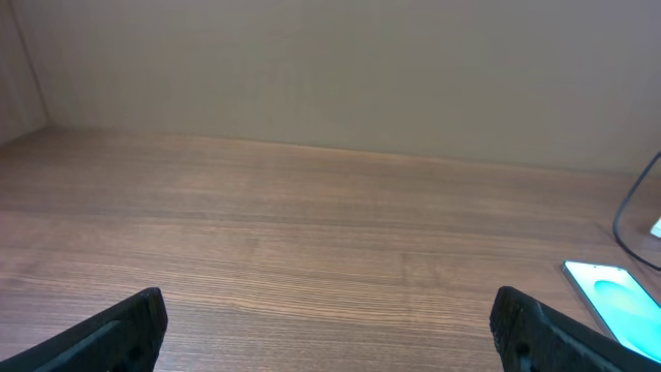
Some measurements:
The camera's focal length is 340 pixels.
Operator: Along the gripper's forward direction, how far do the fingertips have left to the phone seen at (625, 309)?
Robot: About 17.2 cm along the axis.
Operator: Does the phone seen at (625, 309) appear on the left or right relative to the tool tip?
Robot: Right, I think.
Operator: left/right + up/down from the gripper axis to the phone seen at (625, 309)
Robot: Move the gripper 29.2 cm right and 18.1 cm down.
